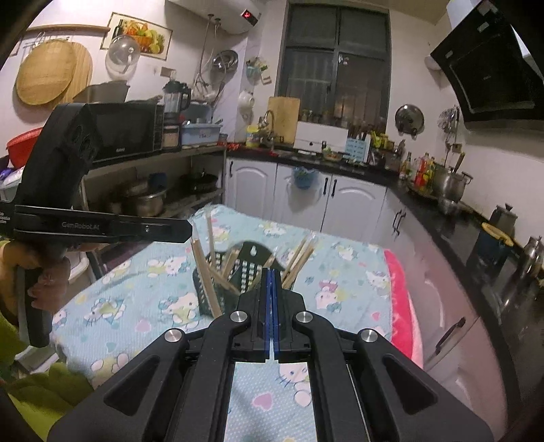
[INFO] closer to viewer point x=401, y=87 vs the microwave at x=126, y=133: the microwave at x=126, y=133
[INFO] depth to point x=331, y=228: 156.3 cm
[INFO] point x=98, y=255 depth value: 71.4 cm
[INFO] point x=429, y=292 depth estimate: 48.8 cm
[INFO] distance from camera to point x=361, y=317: 41.5 cm
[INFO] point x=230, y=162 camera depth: 162.9 cm
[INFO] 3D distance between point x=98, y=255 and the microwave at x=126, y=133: 57.9 cm
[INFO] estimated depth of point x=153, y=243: 60.0 cm
